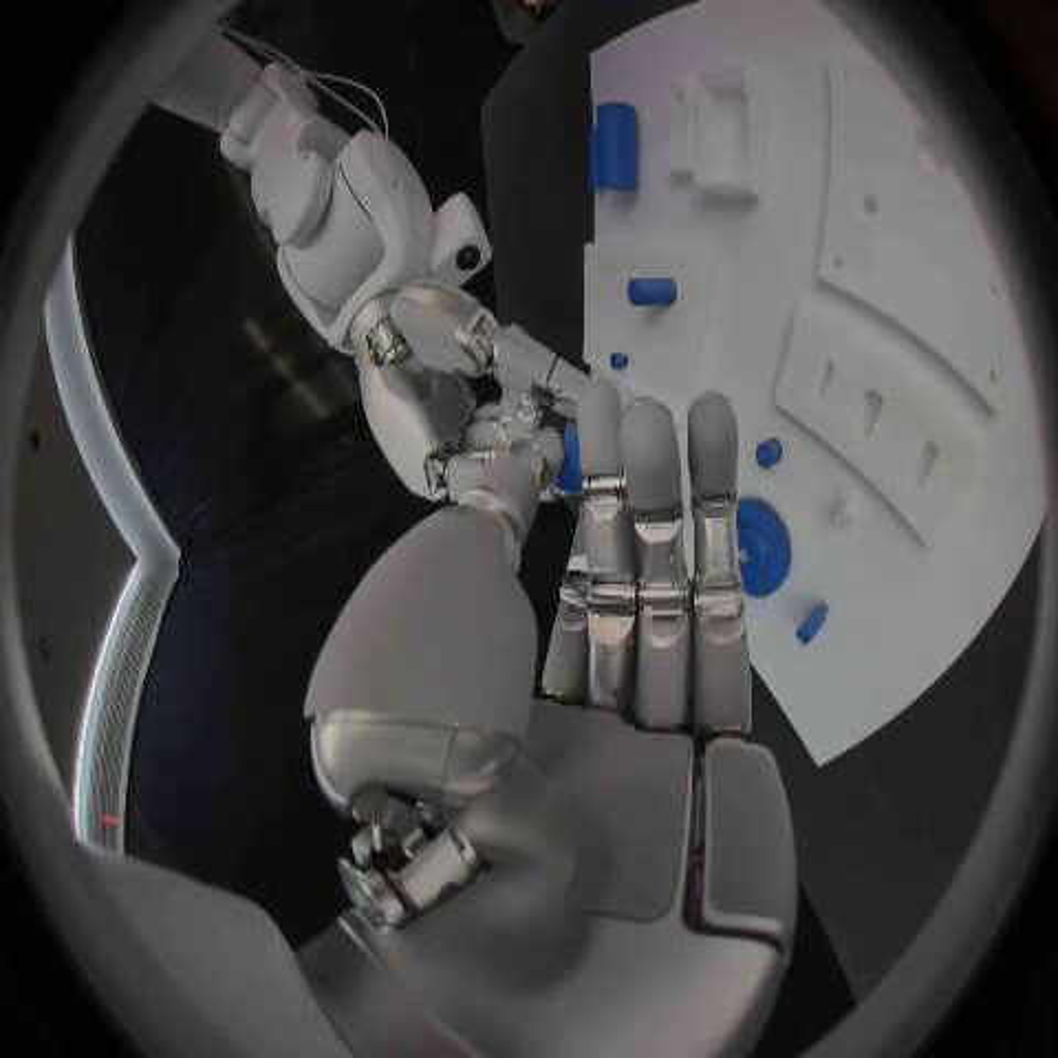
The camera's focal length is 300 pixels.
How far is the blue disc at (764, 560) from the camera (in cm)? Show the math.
Physical size ≈ 6.1 cm
Edges: (764, 499), (764, 598)
Size in pixels = 598 − 499 = 99 px
Depth = focal length × physical size / size in pixels = 300 × 6.1 / 99 = 18.5 cm
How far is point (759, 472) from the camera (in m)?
0.176
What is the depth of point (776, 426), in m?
0.153
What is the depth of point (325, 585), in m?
0.828
